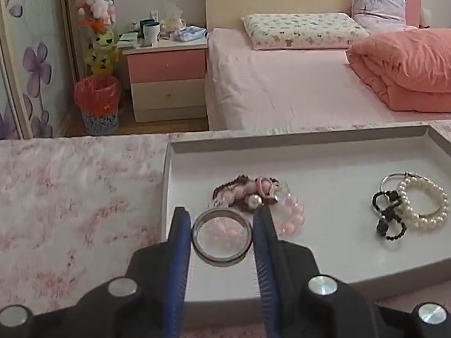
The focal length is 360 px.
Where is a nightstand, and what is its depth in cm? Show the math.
Position in the image: (166, 73)
Endpoints: (164, 40), (170, 119)
Size in the image = sqrt((170 - 164)^2 + (119 - 40)^2) = 79 px
Physical size: about 46.2 cm
Distance from the camera = focal length * physical size / size in the image = 360 * 46.2 / 79 = 210.5 cm
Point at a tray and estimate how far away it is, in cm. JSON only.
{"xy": [334, 172], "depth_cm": 38.7}
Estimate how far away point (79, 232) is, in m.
0.312
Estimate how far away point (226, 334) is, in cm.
22.3
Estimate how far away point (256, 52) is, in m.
1.799
